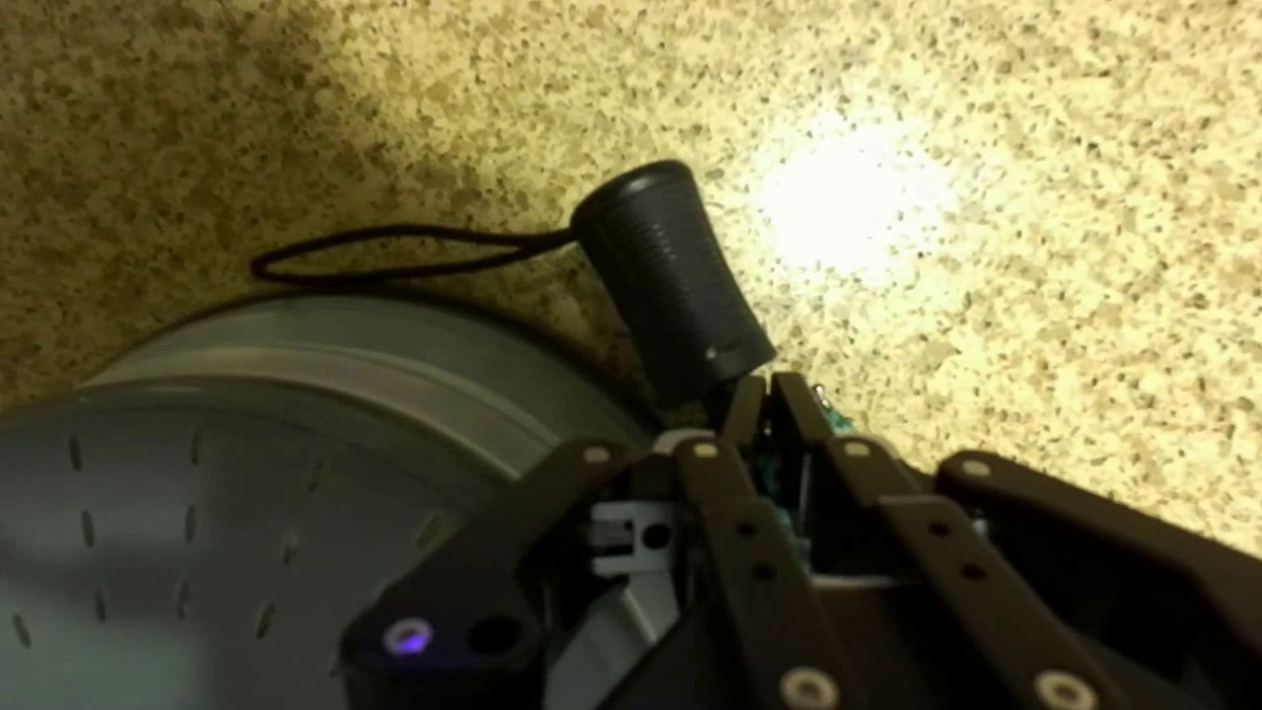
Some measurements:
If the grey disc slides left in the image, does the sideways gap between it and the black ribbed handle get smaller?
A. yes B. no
B
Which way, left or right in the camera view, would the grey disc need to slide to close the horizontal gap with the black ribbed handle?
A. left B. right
B
